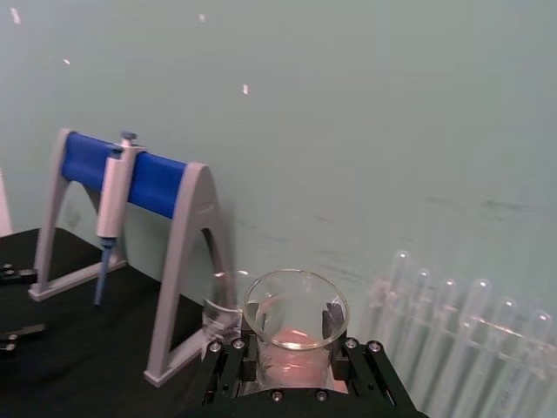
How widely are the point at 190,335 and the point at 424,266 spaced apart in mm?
351

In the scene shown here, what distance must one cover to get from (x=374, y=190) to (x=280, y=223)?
0.138m

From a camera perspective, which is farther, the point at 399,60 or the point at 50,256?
the point at 50,256

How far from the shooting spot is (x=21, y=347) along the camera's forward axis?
460mm

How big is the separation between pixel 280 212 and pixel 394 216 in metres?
0.149

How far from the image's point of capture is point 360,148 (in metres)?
0.376

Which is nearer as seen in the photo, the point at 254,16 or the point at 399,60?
the point at 399,60

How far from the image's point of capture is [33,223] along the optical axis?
0.904 m

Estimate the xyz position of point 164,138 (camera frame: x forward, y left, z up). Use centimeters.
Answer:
(54.7, 18.0, 11.4)

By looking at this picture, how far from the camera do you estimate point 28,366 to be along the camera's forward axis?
0.434m

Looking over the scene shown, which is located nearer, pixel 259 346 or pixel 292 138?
pixel 259 346

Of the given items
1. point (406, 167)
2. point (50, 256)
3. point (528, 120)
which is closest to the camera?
point (528, 120)

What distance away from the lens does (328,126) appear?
0.391 m

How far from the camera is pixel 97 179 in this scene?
19.17 inches

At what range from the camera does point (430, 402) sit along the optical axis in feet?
1.307

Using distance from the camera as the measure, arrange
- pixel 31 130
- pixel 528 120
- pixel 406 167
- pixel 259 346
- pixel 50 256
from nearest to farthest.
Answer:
pixel 259 346 < pixel 528 120 < pixel 406 167 < pixel 50 256 < pixel 31 130

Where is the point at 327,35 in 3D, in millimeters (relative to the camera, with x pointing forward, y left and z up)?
(366, -55, 187)

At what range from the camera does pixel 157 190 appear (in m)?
0.428

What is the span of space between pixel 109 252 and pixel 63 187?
0.562ft

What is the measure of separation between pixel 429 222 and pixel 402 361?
0.177 metres

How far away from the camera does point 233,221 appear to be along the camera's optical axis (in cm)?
50.9

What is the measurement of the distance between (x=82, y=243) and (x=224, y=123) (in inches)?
19.41

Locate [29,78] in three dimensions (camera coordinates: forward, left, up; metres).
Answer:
(0.735, 0.535, 0.283)
